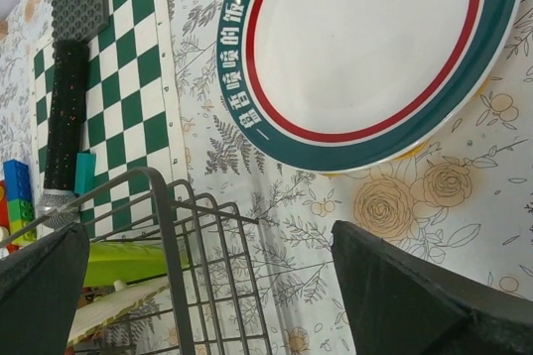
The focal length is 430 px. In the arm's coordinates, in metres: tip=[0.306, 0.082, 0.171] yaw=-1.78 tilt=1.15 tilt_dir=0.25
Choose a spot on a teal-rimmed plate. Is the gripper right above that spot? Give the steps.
Teal-rimmed plate: at (366, 19)
Spot straight below the gripper: (400, 222)
Offset right in the image: about -0.010 m
Offset up in the image: about 0.129 m
Image right, in the arm's axes = (cos(yaw), sin(yaw)) = (cos(-1.78), sin(-1.78)) = (-0.208, -0.978)
Image up, in the arm's axes = (-sin(yaw), cos(yaw)) = (0.978, -0.208)
Move = offset right * image right + offset up * image up = -0.010 * (-0.208, -0.978) + 0.129 * (0.978, -0.208) = (0.128, -0.017) m
Goal = tip + move = (0.306, 0.082) + (0.128, -0.017) = (0.434, 0.065) m
Length of the move = sqrt(0.128^2 + (-0.017)^2) = 0.129 m
Lined up (within 0.02 m)? 0.129 >= 0.02, so no
